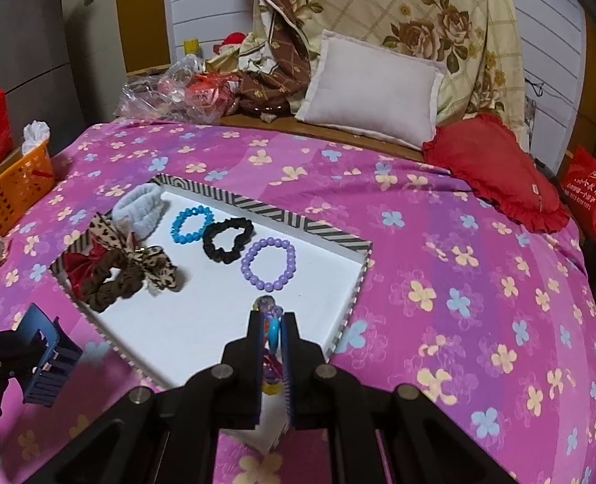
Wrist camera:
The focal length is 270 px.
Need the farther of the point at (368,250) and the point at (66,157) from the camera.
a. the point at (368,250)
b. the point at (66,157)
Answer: b
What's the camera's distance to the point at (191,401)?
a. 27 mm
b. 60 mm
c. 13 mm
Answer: b
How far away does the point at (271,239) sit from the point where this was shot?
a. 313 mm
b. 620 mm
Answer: a
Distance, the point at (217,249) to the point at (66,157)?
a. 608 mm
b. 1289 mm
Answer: a
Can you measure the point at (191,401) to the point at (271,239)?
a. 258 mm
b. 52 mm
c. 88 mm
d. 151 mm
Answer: a
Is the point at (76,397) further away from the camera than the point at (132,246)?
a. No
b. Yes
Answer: a
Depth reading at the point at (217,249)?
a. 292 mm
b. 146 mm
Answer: a
